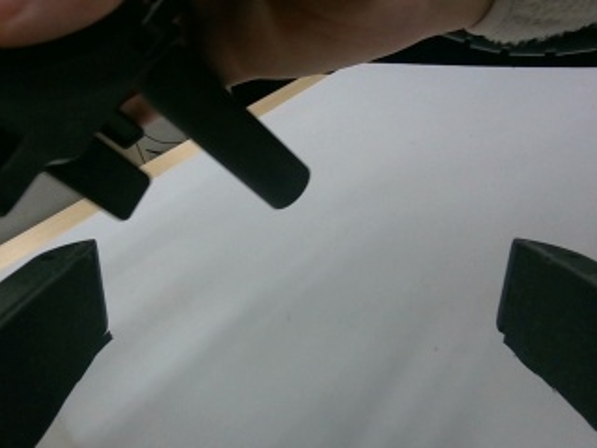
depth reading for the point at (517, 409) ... 202 mm
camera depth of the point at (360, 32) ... 121 mm
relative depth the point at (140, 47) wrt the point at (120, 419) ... -120 mm
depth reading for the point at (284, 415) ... 213 mm
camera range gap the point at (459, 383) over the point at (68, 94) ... 127 mm
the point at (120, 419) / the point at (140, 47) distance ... 206 mm
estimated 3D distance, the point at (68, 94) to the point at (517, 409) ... 228 mm
